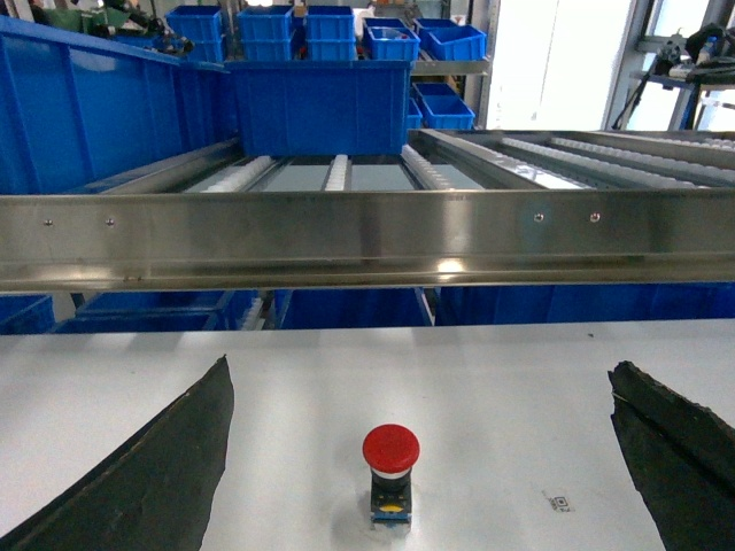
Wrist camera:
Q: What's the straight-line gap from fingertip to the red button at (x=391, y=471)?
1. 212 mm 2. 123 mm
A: 1. 212 mm
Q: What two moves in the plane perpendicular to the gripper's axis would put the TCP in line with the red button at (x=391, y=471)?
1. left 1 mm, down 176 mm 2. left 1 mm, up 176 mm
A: 1. left 1 mm, down 176 mm
